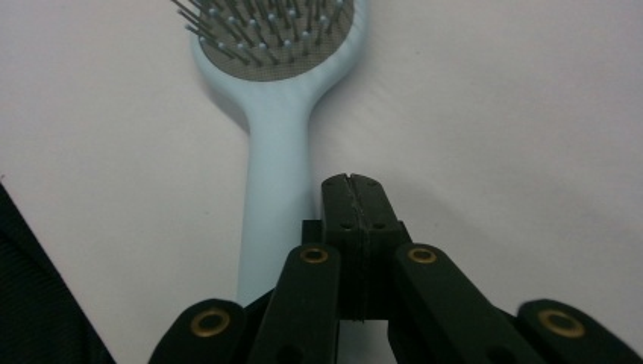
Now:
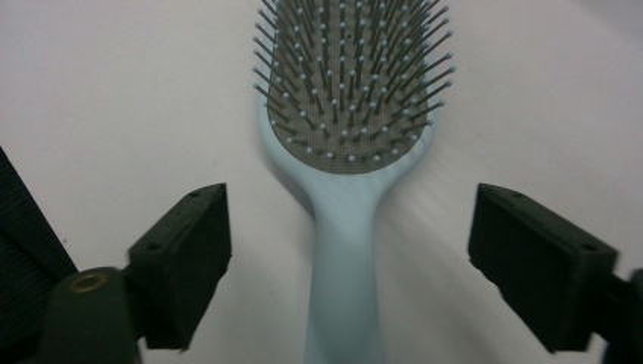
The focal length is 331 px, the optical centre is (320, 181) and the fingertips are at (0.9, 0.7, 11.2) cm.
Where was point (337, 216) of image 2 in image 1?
[266, 124]
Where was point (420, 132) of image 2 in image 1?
[346, 33]
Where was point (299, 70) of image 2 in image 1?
out of view
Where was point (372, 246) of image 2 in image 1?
[306, 147]
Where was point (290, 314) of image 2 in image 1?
[226, 230]
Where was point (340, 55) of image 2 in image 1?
out of view
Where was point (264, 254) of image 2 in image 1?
[201, 176]
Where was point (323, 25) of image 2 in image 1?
out of view
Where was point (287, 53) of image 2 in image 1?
out of view
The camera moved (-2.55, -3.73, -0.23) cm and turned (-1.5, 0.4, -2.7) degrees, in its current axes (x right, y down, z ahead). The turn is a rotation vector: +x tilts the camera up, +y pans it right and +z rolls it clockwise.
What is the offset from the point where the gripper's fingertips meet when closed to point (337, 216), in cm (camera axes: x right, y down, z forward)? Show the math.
Same point in image 1: (266, 124)
Lens distortion: small
Without the rotation = (266, 124) rotated by (1.5, -0.4, 2.7) degrees = (266, 112)
Shift in y = 112 - 216 = -104 px
Pixels from centre = 112 - 181 = -69 px
Depth = (focal length * move down - pixels from centre * move ahead) / shift = (331 * (-3.73) - (-69) * (-0.23)) / (-104) = (-1234.63 - 15.87) / (-104) = -1250.5 / (-104) = 12.0 cm
Right of the camera = (x - centre x) * depth / focal length = (337 - 320) * 12.0 / 331 = 0.6 cm
Down from the camera = (y - centre y) * depth / focal length = (216 - 181) * 12.0 / 331 = 1.3 cm
Offset = (right, down, depth) - fingertips = (0.6, 1.3, 12.0) - (0.9, 0.7, 11.2) = (-0.3, 0.6, 0.8) cm
Between the fingers? maybe
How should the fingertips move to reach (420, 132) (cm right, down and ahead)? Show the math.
Same point in image 1: (346, 33)
Lens distortion: small
Without the rotation = (346, 33) rotated by (1.5, -0.4, 2.7) degrees = (351, 24)
Shift in y = 24 - 132 = -108 px
Pixels from centre = 24 - 181 = -157 px
Depth = (focal length * move down - pixels from centre * move ahead) / shift = (331 * (-3.73) - (-157) * (-0.23)) / (-108) = (-1234.63 - 36.11) / (-108) = -1270.74 / (-108) = 11.8 cm
Right of the camera = (x - centre x) * depth / focal length = (420 - 320) * 11.8 / 331 = 3.6 cm
Down from the camera = (y - centre y) * depth / focal length = (132 - 181) * 11.8 / 331 = -1.7 cm
Offset = (right, down, depth) - fingertips = (3.6, -1.7, 11.8) - (0.9, 0.7, 11.2) = (2.7, -2.4, 0.6) cm
Between the fingers? no
